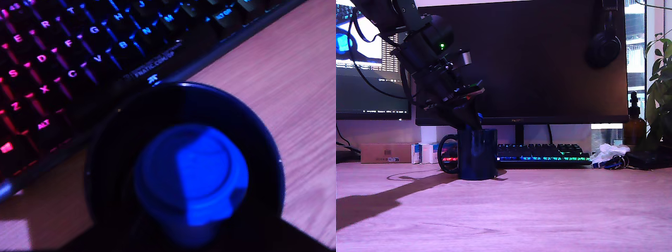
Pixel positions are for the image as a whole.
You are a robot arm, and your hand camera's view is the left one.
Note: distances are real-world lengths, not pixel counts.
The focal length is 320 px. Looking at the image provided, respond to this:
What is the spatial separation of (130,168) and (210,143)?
60 mm

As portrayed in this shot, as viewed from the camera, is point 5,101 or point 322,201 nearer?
point 5,101

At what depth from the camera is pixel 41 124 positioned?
192 mm

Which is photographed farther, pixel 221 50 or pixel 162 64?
pixel 221 50

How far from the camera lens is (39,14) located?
0.684 ft

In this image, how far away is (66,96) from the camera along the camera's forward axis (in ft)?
0.65

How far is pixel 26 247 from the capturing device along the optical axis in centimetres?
20.2

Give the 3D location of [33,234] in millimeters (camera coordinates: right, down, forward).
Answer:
(-84, 68, 205)

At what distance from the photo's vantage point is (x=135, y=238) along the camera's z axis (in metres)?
0.09

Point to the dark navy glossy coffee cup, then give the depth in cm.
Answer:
[108,143], 13.9 cm

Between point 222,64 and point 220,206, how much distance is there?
180 millimetres

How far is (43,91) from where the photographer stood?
0.646 feet

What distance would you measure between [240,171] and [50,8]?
0.18 metres

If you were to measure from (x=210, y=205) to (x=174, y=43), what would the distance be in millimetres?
147

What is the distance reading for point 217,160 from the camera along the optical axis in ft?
0.33

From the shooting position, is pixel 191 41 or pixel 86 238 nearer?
pixel 86 238

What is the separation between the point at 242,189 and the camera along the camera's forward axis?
0.10 m

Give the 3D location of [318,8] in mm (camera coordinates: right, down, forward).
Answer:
(134, -105, 279)
